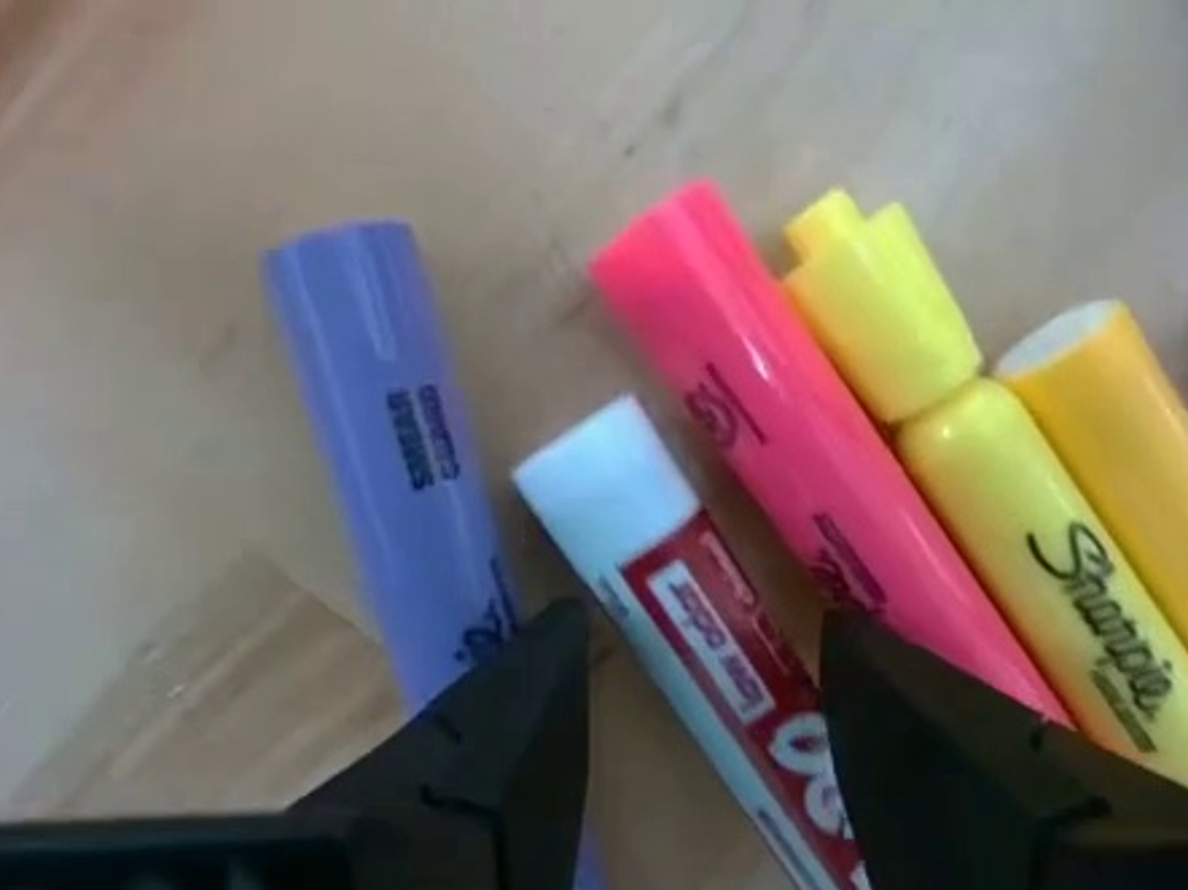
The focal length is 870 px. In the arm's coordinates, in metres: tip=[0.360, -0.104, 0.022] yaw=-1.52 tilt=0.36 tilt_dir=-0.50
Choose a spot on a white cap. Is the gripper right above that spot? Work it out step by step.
White cap: pixel (611, 482)
Going straight down, the gripper lands at: (716, 643)
Offset right in the picture ≈ -0.013 m
Offset up in the picture ≈ 0.021 m
Picture right, in the arm's axes = (cos(yaw), sin(yaw)) = (cos(-1.52), sin(-1.52)) = (0.051, -0.999)
Picture up, in the arm's axes = (-sin(yaw), cos(yaw)) = (0.999, 0.051)
Move = offset right × picture right + offset up × picture up = -0.013 × (0.051, -0.999) + 0.021 × (0.999, 0.051) = (0.020, 0.014) m
Target = tip + move = (0.360, -0.104) + (0.020, 0.014) = (0.380, -0.090) m
Length of the move = √(0.020² + 0.014²) = 0.024 m
Lined up (within 0.02 m)? 0.024 ≥ 0.02, so no
